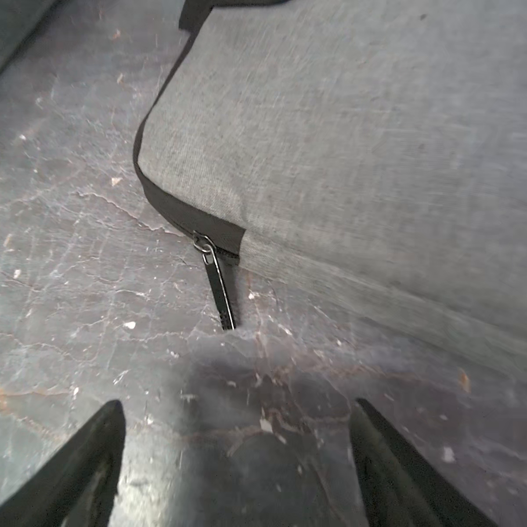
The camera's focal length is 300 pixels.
Along its own axes, the gripper should go toward the grey bag at column 417, row 156 by 3 inches to the right and 3 inches up.
The distance from the fingertips to the black strip at column 191, row 220 is 3 inches.
The approach-axis offset between the TCP and the grey bag at column 417, row 156 is 2 inches.
